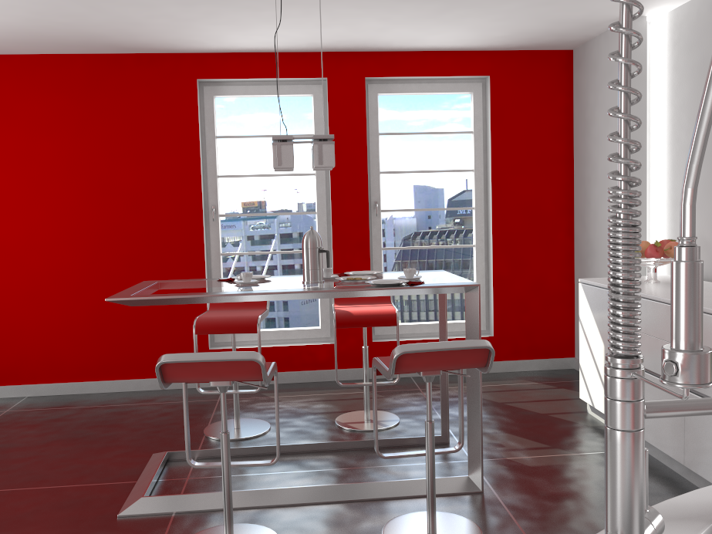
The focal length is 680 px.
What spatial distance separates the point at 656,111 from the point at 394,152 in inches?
77.0

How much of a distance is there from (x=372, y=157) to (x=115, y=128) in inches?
78.7

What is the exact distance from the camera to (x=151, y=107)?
17.1 ft

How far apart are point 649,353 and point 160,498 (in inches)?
100

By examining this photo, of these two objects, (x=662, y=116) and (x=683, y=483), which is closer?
(x=683, y=483)

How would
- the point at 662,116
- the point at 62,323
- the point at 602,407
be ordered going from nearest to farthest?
the point at 602,407 < the point at 662,116 < the point at 62,323

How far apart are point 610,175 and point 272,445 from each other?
3.42 metres

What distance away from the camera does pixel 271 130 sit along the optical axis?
544cm

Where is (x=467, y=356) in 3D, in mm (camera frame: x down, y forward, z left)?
(344, 2622, -425)

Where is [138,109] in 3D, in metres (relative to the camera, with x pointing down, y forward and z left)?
(-1.20, 5.22, 1.66)

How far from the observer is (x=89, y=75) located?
5.16 m

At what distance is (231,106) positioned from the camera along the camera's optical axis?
540 cm

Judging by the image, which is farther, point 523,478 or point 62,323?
point 62,323

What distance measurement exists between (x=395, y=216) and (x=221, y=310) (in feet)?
5.94

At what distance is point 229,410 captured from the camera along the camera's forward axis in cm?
477

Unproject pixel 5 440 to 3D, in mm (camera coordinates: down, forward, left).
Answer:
(1075, 4259, 2175)

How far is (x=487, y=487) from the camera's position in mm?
3334

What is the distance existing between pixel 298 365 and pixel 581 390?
7.16 feet

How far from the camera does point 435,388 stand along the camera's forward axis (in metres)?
5.19

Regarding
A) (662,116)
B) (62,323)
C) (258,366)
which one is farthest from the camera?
(62,323)

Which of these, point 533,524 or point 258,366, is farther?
point 533,524

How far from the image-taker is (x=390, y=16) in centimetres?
440

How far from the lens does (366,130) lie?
5.52 meters
